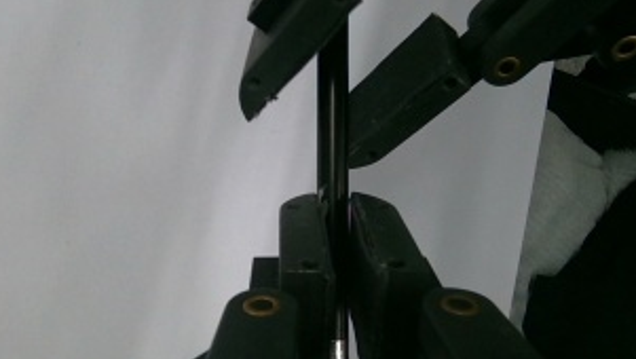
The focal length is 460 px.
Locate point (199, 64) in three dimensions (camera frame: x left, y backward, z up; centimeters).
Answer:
(4.9, -18.7, 4.7)

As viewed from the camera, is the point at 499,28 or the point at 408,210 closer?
the point at 499,28

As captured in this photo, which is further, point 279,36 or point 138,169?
point 138,169

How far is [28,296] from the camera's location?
0.157m

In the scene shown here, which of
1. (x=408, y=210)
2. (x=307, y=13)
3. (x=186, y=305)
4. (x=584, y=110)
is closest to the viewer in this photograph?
(x=307, y=13)

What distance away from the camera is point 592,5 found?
3.56 inches

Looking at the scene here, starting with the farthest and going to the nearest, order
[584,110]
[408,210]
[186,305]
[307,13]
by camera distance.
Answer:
[584,110]
[408,210]
[186,305]
[307,13]

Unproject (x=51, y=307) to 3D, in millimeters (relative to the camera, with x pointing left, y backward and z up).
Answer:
(97, -158, -47)

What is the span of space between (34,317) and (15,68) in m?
0.097

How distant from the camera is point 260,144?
18.4 cm

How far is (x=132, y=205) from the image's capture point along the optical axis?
6.72 inches

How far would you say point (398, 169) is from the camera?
191mm

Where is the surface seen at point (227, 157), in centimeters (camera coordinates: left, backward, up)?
(3.6, -18.1, 0.9)

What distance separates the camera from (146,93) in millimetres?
181

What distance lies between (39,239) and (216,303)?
0.070 m

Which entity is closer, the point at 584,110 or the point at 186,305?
the point at 186,305

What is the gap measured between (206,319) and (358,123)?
0.095m

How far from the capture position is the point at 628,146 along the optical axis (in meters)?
0.457

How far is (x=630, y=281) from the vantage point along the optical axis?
0.298 meters

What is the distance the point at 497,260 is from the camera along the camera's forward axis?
0.190 m

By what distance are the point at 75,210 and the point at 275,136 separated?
0.270ft
